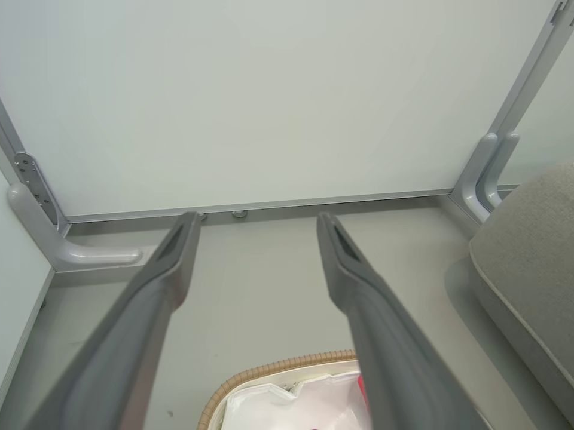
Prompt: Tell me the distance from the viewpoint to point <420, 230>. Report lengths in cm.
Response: 77.2 cm

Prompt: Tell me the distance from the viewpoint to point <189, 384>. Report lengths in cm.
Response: 45.1 cm

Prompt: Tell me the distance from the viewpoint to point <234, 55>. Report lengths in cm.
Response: 44.5 cm

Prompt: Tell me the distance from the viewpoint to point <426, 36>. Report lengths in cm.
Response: 50.9 cm

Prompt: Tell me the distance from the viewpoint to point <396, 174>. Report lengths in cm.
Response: 71.1 cm

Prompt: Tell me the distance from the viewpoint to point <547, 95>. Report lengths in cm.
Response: 66.7 cm

